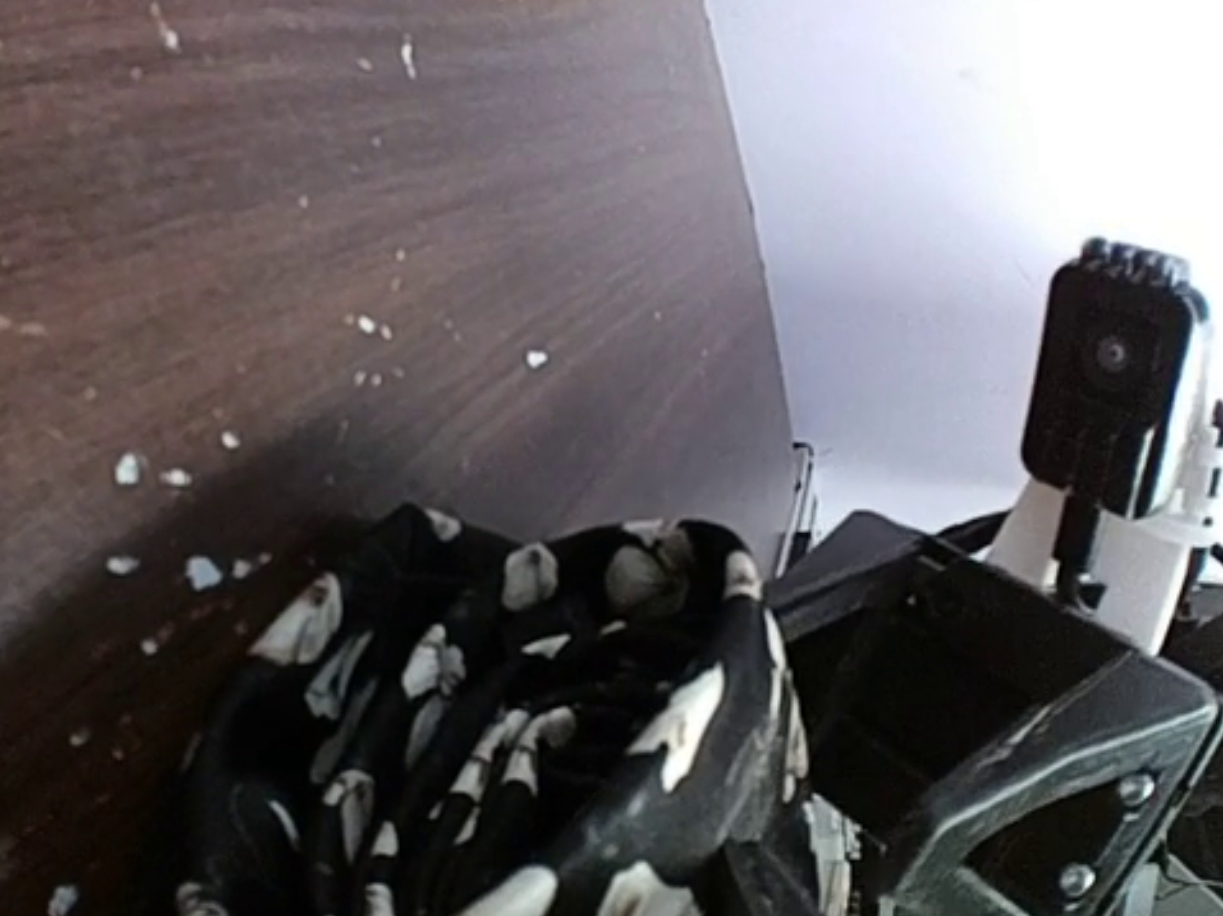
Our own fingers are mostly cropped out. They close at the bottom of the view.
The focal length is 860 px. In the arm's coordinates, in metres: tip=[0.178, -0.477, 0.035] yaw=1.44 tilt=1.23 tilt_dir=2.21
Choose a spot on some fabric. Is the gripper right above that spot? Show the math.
Fabric: pixel (474, 773)
Spot straight below the gripper: (321, 861)
Error right in the picture ≈ -0.009 m, after correcting for the viewing angle (in raw pixels, the point is right of the landing spot)
Error up in the picture ≈ 0.015 m
Picture right, in the arm's axes = (cos(yaw), sin(yaw)) = (cos(1.44), sin(1.44)) = (0.130, 0.991)
Picture up, in the arm's axes = (-sin(yaw), cos(yaw)) = (-0.991, 0.130)
Move = error right × picture right + error up × picture up = -0.009 × (0.130, 0.991) + 0.015 × (-0.991, 0.130) = (-0.016, -0.007) m
Goal = tip + move = (0.178, -0.477) + (-0.016, -0.007) = (0.162, -0.484) m
Distance to move = √((-0.016)² + (-0.007)²) = 0.017 m
Lined up (within 0.02 m)? 0.017 < 0.02, so yes
